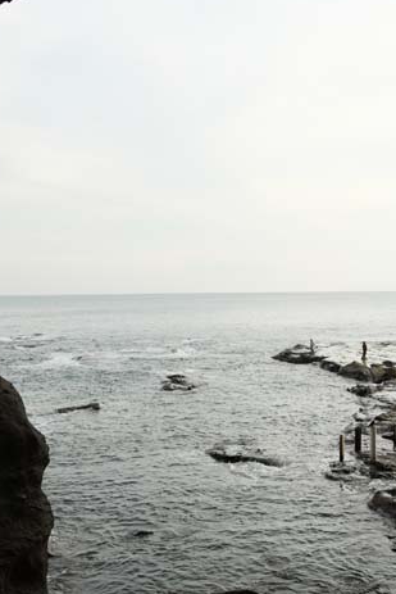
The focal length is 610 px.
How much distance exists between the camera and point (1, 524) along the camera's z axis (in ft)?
27.6

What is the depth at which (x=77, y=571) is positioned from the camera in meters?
17.2

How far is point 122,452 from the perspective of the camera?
103 feet

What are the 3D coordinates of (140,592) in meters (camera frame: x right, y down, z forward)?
(-1.49, 7.83, 15.89)

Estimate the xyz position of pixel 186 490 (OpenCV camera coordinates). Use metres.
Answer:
(-0.42, 8.05, 24.83)

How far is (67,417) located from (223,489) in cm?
1754

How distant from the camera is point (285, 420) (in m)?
38.2

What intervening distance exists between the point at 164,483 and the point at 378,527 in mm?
9787

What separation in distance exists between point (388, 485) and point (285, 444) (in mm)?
8585

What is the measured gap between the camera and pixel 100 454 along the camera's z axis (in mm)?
30945

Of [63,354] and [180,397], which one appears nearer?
[180,397]

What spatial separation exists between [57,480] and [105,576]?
33.8 feet

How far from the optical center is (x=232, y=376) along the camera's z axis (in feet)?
191

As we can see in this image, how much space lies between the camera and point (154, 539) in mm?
19666

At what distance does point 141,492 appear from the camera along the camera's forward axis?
2485 cm

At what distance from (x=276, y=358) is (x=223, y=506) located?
1909 inches

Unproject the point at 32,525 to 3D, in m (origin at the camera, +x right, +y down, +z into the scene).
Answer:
(-2.31, 3.27, 8.76)

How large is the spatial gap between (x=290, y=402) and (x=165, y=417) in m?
10.1

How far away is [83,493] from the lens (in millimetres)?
24911
